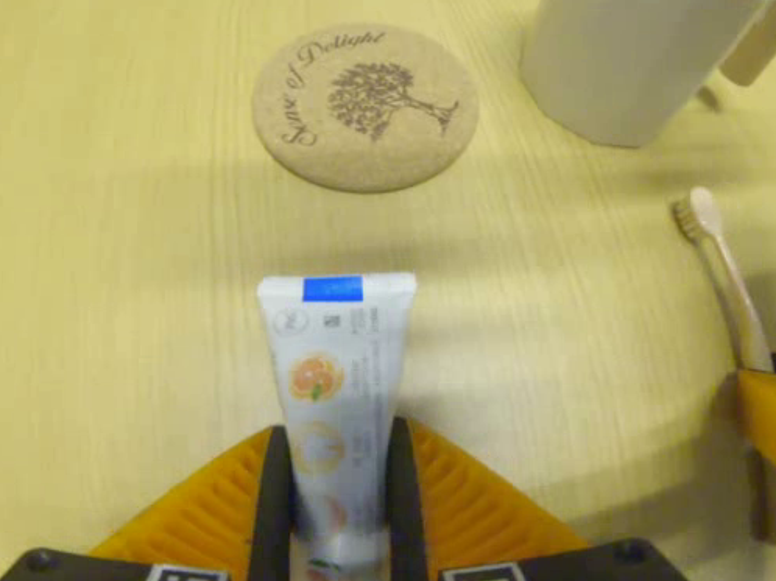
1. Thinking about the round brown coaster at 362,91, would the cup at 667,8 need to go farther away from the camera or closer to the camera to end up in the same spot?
farther
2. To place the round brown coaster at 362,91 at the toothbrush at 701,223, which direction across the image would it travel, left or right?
right
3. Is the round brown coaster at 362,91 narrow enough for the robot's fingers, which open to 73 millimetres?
no
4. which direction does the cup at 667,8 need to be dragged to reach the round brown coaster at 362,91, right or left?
left
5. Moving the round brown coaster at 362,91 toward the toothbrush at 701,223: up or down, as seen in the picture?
down
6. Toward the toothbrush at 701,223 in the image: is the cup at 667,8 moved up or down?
down
